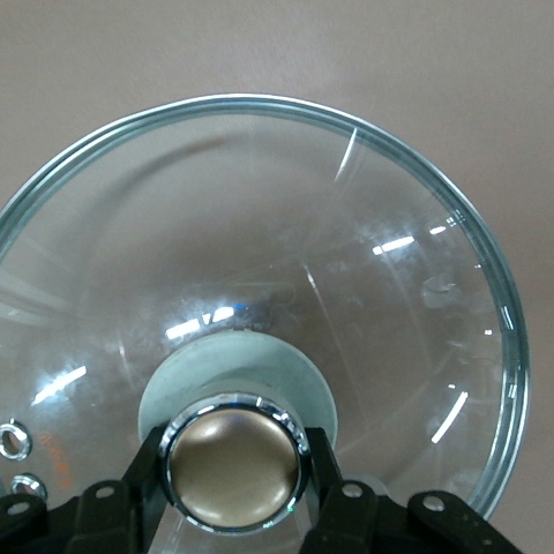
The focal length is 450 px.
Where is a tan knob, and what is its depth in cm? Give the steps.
Location: (232, 458)
Endpoints: (169, 468), (298, 468)
Apparent size = 298 − 169 = 129 px
Real size ≈ 3.7 cm
Distance = focal length × real size ÷ apparent size = 450 × 3.7 ÷ 129 = 12.9 cm
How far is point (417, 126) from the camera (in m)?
0.23
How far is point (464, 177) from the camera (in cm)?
23.7
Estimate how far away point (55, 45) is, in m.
0.22
